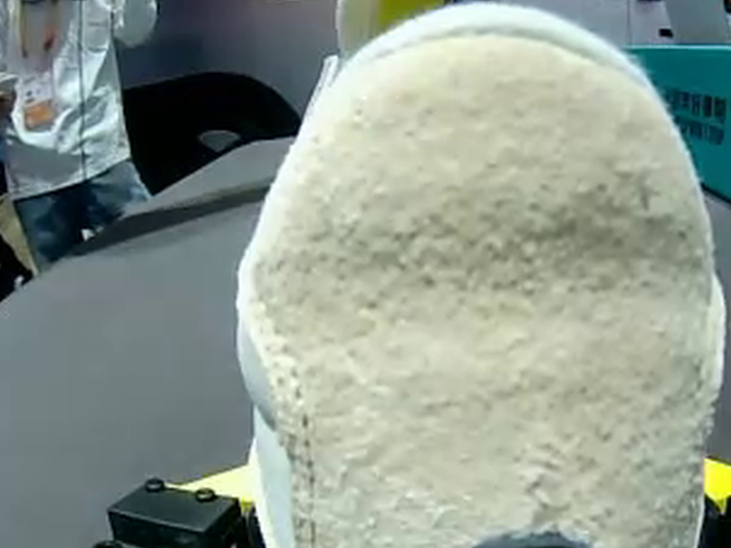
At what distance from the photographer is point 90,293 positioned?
1.109 feet

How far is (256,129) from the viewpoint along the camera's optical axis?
2556mm

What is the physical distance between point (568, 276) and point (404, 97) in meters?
0.028

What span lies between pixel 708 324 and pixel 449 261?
3.4 cm

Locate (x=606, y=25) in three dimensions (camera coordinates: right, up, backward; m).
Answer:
(1.174, 1.301, -2.194)

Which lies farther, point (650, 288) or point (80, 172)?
point (80, 172)

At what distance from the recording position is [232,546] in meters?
0.078

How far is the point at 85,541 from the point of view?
13.6 centimetres

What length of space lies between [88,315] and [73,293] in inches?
2.27

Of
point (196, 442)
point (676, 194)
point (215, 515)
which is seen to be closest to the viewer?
point (676, 194)

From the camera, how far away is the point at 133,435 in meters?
0.187

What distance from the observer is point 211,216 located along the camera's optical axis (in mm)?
482

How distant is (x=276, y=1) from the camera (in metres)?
2.349

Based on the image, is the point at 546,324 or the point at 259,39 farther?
the point at 259,39

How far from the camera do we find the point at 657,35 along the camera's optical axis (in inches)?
84.79

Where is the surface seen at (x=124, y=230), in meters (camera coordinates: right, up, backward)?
(-0.251, 0.043, -0.485)

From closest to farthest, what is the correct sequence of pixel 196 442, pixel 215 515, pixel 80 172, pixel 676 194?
pixel 676 194 → pixel 215 515 → pixel 196 442 → pixel 80 172

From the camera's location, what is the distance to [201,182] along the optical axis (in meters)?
0.652

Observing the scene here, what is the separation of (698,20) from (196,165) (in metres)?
2.469

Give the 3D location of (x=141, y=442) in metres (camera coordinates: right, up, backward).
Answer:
(-0.092, -0.065, -0.182)

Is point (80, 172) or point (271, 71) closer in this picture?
point (80, 172)

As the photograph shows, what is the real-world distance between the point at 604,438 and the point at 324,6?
2.663 metres

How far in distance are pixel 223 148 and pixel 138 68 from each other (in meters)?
0.722
